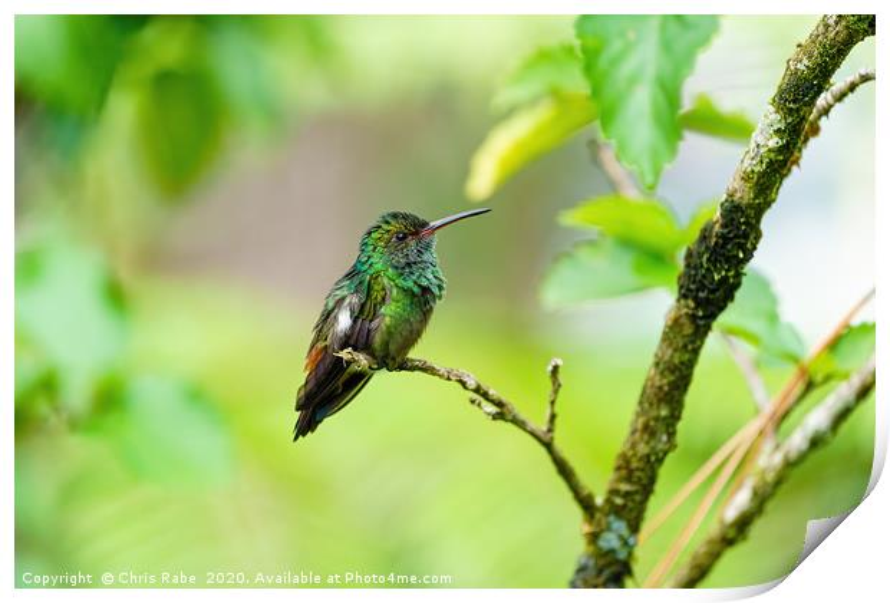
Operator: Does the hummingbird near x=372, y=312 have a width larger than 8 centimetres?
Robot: No.
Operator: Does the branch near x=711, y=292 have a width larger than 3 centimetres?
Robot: No.
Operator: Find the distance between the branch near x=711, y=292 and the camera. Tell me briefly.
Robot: The branch near x=711, y=292 lies at roughly 45.0 centimetres from the camera.
